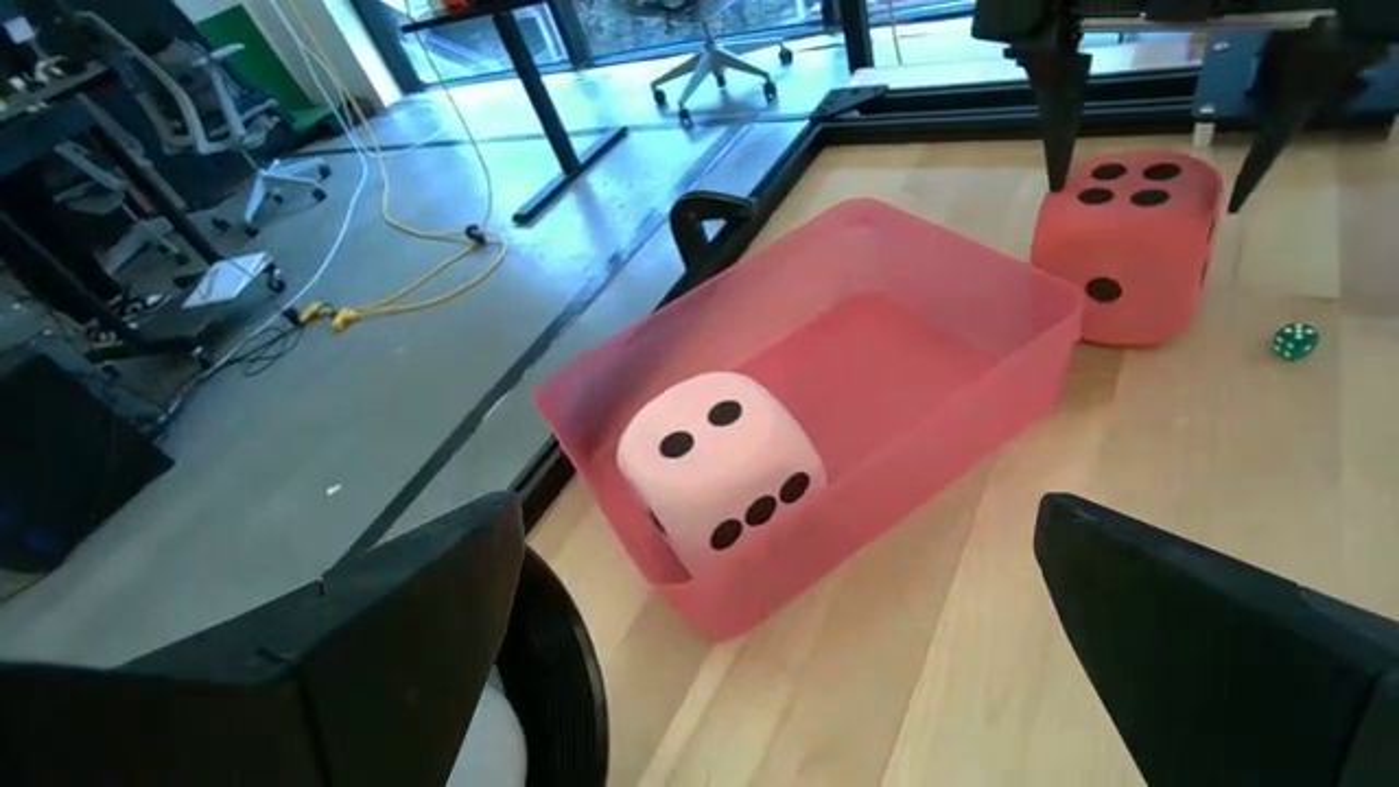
For the red die seen at column 1124, row 230 to be deleted by the crop, which half of the frame should be trimmed off, left or right? Return JSON.
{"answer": "right"}
Scanning the photo from top to bottom, which of the red die seen at column 1124, row 230 or the pink die seen at column 722, row 466 would you reach last? Return JSON.
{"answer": "the pink die"}
If the pink die seen at column 722, row 466 rolls and bumps the red die seen at column 1124, row 230, does the red die seen at column 1124, row 230 get pushed right or left as the camera sees it? Return JSON.
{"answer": "right"}
